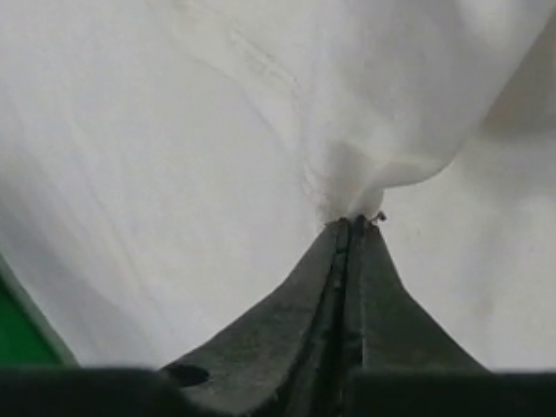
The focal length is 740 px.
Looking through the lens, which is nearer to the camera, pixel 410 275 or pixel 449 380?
pixel 449 380

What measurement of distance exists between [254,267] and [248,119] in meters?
0.08

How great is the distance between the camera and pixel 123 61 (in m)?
0.26

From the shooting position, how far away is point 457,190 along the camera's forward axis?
0.578 ft

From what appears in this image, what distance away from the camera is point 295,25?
0.483ft

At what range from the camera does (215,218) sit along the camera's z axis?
0.927 feet

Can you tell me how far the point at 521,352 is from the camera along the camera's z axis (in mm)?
196

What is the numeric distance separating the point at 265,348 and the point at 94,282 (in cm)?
37.4

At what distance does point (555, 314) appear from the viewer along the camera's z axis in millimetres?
177

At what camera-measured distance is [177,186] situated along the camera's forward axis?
0.29m

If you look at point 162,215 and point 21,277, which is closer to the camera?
point 162,215

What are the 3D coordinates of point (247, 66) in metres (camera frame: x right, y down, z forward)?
(-0.007, -0.032, 0.169)

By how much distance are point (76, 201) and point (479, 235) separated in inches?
10.04

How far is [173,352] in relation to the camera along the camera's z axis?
16.46 inches

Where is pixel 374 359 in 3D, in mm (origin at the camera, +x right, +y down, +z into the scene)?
(11, 16, 80)

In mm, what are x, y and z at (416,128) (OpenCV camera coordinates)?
(26, -15, 136)

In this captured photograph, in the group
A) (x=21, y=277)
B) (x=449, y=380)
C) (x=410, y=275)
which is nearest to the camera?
(x=449, y=380)

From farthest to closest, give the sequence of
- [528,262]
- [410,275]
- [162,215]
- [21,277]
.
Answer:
1. [21,277]
2. [162,215]
3. [410,275]
4. [528,262]

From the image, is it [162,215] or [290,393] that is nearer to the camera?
[290,393]

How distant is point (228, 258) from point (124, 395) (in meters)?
0.26

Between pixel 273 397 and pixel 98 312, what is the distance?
1.433ft

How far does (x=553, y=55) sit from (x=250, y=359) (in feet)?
0.29

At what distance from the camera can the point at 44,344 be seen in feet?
2.18
